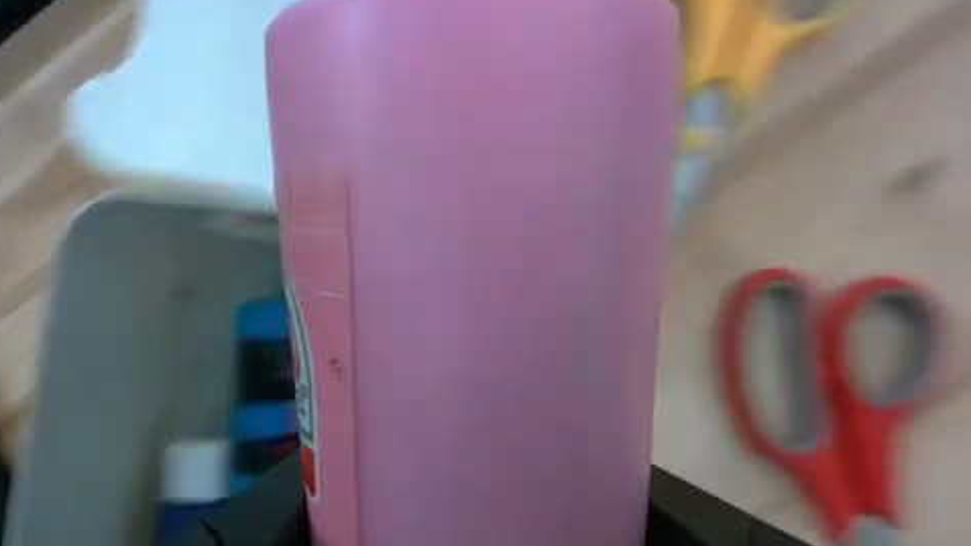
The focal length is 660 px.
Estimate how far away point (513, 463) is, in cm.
6.4
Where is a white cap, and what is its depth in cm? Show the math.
Pixel: (196, 461)
Opposite edges: (196, 441), (196, 502)
Apparent size = 502 − 441 = 61 px
Physical size ≈ 2.2 cm
Depth = focal length × physical size / apparent size = 660 × 2.2 / 61 = 23.8 cm
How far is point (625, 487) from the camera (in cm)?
7.0
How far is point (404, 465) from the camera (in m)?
0.066
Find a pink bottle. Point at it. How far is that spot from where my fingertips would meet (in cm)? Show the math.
Where the fingertips would meet: pixel (459, 464), depth ≈ 11.0 cm
Pink bottle: pixel (477, 88), depth ≈ 5.8 cm
Forward = object depth − fingertip depth = 5.8 − 11.0 = -5.2 cm
Right of the fingertips ≈ -0.3 cm
Down from the fingertips ≈ -4.2 cm
Total distance = √(forward² + right² + down²) = √((-5.2)² + (-0.3)² + (-4.2)²) = 6.7 cm
